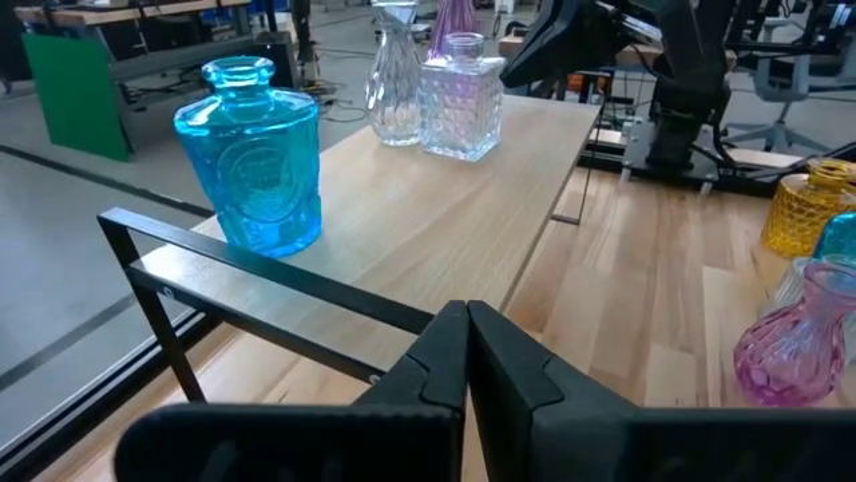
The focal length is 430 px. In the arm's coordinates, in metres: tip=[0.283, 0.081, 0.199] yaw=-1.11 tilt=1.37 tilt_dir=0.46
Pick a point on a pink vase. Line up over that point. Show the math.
Pink vase: at (789, 350)
Going straight down, the gripper lands at: (464, 468)
Offset right in the image ≈ 0.238 m
Offset up in the image ≈ 0.134 m
Image right, in the arm's axes = (cos(yaw), sin(yaw)) = (cos(-1.11), sin(-1.11)) = (0.445, -0.896)
Image up, in the arm's axes = (-sin(yaw), cos(yaw)) = (0.896, 0.445)
Move = offset right * image right + offset up * image up = 0.238 * (0.445, -0.896) + 0.134 * (0.896, 0.445) = (0.226, -0.154) m
Goal = tip + move = (0.283, 0.081) + (0.226, -0.154) = (0.509, -0.073) m
Length of the move = sqrt(0.226^2 + (-0.154)^2) = 0.273 m
Already lined up (within 0.02 m)? 0.273 >= 0.02, so no
